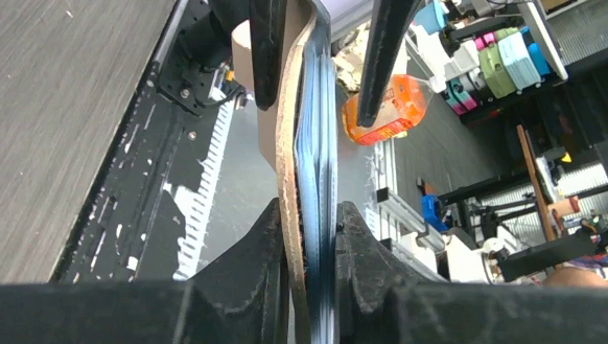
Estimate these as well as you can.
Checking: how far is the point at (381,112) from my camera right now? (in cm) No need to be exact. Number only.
83

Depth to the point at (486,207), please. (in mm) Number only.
3885

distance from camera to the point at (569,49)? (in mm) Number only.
4365

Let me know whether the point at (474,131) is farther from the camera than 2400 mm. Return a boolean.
true

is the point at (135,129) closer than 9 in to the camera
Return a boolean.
false

